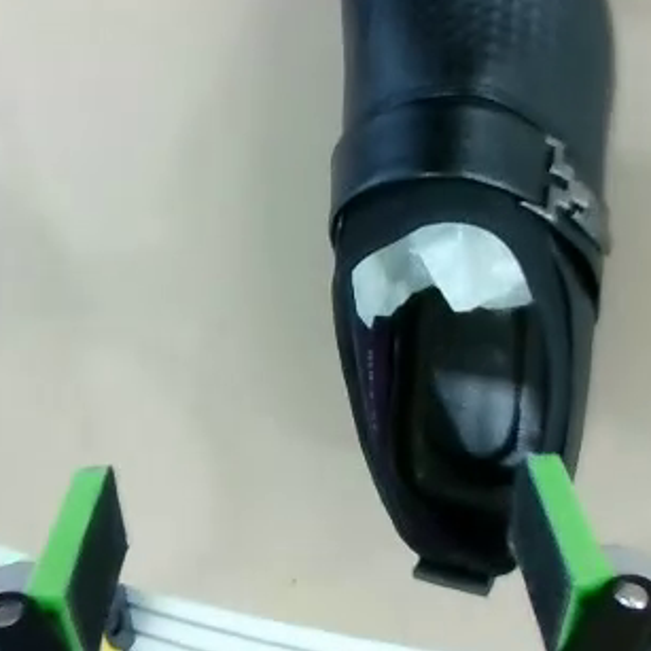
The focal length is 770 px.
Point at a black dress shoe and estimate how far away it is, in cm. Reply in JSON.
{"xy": [480, 41], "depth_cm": 19.2}
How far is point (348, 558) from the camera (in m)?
0.331
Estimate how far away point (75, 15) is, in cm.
30.9
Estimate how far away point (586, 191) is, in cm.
19.1
